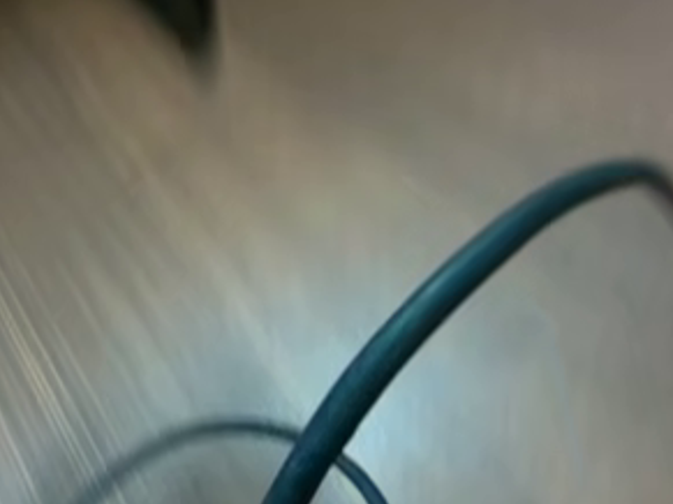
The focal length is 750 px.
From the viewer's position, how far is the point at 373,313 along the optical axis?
31.5 cm

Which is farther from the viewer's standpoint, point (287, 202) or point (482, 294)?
point (287, 202)

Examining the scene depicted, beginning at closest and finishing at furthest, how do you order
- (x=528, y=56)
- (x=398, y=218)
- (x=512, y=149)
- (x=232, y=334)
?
(x=232, y=334) < (x=398, y=218) < (x=512, y=149) < (x=528, y=56)

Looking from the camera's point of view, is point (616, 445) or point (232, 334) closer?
point (616, 445)

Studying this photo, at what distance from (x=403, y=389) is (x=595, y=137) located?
0.17 metres

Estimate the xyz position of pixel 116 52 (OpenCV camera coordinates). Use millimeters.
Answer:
(-143, -130, 481)

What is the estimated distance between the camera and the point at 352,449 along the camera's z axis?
10.74 inches

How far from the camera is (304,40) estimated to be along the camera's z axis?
46.4 centimetres

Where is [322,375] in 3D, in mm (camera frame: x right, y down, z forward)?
(-6, 49, 296)

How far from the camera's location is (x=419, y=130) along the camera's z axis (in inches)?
15.49

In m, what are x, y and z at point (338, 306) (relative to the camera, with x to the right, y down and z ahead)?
(0.000, 0.023, 0.320)

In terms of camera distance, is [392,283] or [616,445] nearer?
[616,445]

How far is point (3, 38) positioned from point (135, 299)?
0.29m

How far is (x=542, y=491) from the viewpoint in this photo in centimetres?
25.7

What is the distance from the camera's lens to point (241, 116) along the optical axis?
1.370 ft

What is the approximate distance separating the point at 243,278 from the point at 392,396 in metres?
0.09

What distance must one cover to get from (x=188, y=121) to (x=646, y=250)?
242 mm

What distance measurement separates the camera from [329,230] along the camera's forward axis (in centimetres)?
35.1

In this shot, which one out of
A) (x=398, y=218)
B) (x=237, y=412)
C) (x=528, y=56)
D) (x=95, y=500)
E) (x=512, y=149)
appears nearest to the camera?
(x=95, y=500)

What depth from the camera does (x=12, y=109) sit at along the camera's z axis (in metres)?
0.45

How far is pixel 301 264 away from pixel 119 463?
4.64 inches

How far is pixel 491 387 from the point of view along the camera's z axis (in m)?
0.29

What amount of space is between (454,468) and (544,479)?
0.098 ft
